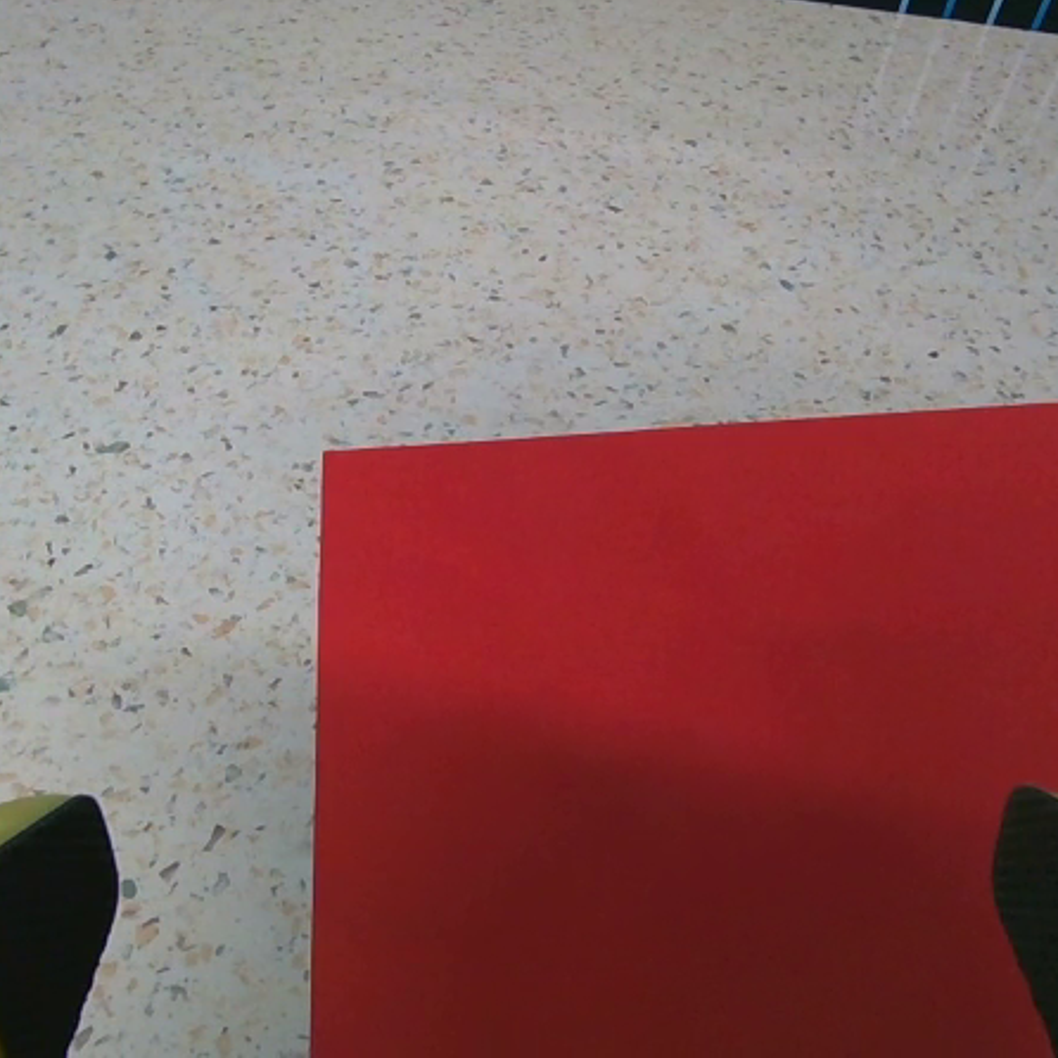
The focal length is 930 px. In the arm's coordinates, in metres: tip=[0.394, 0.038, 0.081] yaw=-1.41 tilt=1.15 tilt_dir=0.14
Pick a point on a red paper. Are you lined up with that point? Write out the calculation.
Red paper: at (689, 703)
Where the gripper would land if it went straight down: (532, 1000)
Error right in the image ≈ 0.030 m
Error up in the image ≈ 0.052 m
Image right, in the arm's axes = (cos(yaw), sin(yaw)) = (cos(-1.41), sin(-1.41)) = (0.160, -0.987)
Image up, in the arm's axes = (-sin(yaw), cos(yaw)) = (0.987, 0.160)
Move = error right × image right + error up × image up = 0.030 × (0.160, -0.987) + 0.052 × (0.987, 0.160) = (0.056, -0.021) m
Goal = tip + move = (0.394, 0.038) + (0.056, -0.021) = (0.450, 0.017) m
Length of the move = √(0.056² + (-0.021)²) = 0.060 m
Lined up (within 0.02 m)? 0.060 ≥ 0.02, so no
